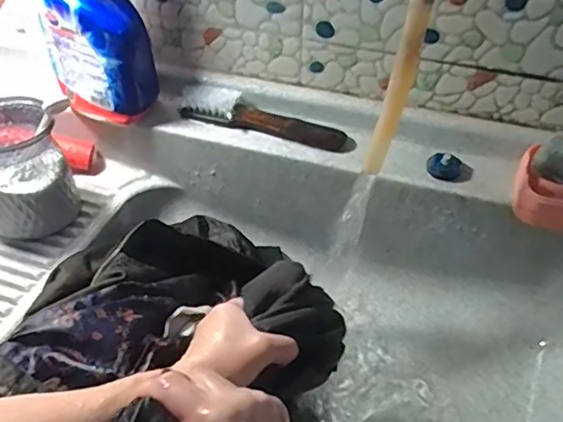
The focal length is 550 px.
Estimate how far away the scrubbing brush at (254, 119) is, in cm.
63.1
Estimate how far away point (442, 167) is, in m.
0.56
